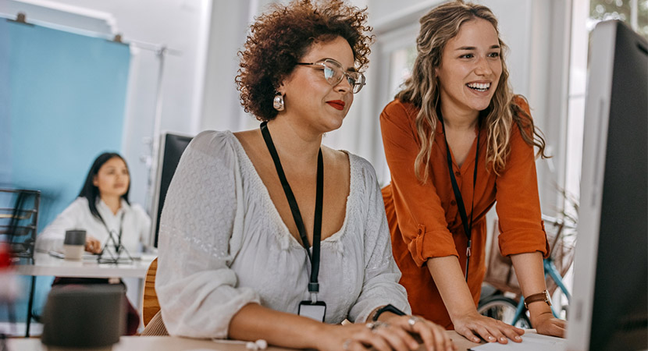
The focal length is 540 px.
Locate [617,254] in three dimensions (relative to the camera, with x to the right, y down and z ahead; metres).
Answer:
(0.38, 0.10, 0.69)

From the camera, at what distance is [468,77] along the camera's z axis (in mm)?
1577

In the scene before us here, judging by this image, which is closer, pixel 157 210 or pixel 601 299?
pixel 601 299

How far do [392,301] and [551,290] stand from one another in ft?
6.16

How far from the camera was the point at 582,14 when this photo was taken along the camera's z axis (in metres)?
3.13

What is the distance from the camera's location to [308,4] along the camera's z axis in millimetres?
1430

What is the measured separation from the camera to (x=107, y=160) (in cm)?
385

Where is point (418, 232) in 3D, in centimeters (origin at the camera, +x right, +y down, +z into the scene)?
(26, 16, 149)

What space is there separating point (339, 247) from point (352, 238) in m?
0.06

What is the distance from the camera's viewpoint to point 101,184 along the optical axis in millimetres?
3807

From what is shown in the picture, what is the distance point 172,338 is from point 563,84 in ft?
9.40

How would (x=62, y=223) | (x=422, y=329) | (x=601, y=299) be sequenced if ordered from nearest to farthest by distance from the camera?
(x=601, y=299) < (x=422, y=329) < (x=62, y=223)

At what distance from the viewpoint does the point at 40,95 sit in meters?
4.60

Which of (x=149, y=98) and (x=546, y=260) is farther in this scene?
(x=149, y=98)

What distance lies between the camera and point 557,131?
314 cm

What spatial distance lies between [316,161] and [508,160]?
628mm

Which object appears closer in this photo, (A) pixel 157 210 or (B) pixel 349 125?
(A) pixel 157 210

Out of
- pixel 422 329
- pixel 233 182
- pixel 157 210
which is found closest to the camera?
pixel 422 329

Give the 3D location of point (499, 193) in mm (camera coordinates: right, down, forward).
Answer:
(523, 52, 1602)

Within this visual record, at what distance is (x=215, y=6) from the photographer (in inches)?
188

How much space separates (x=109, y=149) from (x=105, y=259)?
7.72ft

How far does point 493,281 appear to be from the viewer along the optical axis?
2801 millimetres

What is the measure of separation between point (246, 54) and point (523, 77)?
2162 mm
